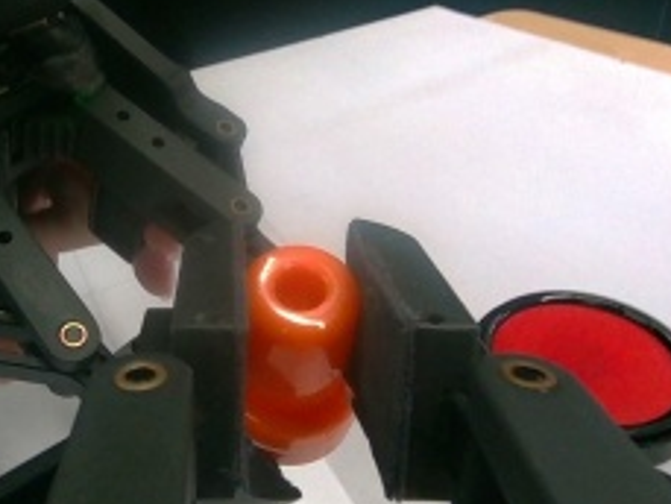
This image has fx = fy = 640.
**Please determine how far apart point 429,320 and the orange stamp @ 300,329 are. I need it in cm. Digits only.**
2.1

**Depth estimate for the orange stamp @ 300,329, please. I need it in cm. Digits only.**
9.2

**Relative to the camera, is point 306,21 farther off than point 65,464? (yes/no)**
Yes.

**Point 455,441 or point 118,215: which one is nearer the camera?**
point 455,441

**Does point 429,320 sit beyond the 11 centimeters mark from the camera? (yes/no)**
No.

